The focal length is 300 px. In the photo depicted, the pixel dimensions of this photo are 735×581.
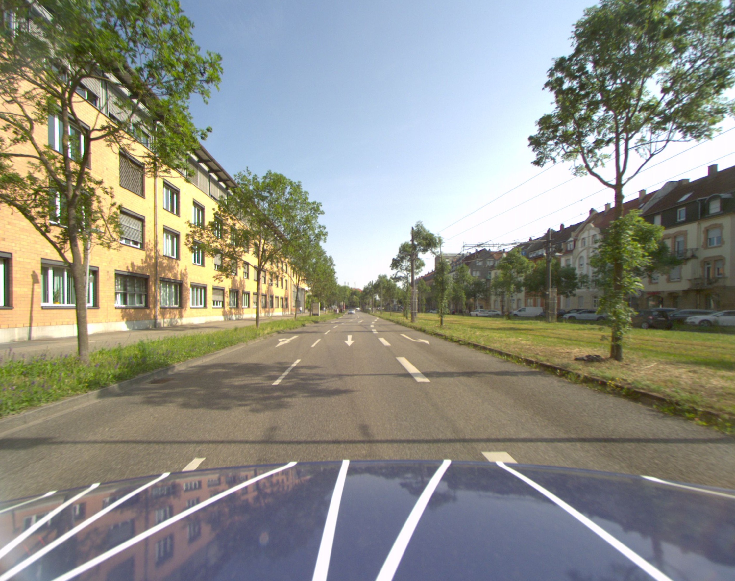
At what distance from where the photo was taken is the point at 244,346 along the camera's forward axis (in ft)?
40.7

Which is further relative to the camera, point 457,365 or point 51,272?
point 51,272

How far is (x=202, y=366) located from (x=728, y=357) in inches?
596

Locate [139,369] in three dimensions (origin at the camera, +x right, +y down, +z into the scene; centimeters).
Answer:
(-556, 193, 680)

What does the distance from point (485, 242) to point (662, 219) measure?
28.2 meters

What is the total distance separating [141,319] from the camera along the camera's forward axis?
16.8m

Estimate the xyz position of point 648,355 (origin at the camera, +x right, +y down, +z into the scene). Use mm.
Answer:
(7912, 1862, 8983)

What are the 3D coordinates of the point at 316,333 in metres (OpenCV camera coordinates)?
(-3.43, 2.83, 19.40)

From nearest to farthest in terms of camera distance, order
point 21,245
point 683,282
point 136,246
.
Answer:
1. point 21,245
2. point 136,246
3. point 683,282

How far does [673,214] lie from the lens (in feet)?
125

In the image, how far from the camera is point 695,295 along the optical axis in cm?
3531

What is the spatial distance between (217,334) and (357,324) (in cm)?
1422

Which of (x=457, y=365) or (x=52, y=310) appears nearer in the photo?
(x=457, y=365)

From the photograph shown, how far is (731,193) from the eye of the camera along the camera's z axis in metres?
33.9

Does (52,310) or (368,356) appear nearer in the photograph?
(368,356)

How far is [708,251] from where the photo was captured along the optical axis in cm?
3456

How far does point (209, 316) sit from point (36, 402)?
2289 centimetres

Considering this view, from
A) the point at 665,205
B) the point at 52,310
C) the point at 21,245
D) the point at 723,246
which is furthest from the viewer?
the point at 665,205

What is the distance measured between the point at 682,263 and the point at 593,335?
104 feet

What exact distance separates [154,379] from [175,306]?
17.3 m

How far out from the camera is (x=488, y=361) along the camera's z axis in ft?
29.5

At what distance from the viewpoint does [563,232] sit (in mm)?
62876

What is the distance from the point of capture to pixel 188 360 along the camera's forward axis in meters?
8.32
